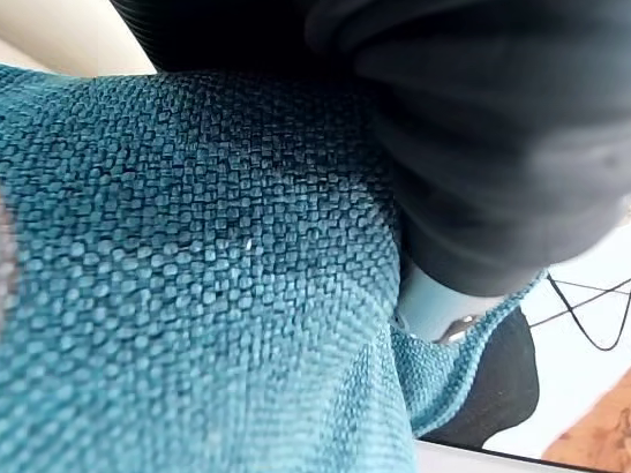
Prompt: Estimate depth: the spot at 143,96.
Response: 7.8 cm or so.

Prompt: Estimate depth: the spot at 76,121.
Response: 7.5 cm or so.

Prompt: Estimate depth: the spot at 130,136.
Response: 7.3 cm or so.

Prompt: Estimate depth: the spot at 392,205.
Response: 7.4 cm or so.

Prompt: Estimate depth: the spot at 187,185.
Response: 6.8 cm or so.

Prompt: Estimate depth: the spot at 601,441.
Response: 50.9 cm or so.

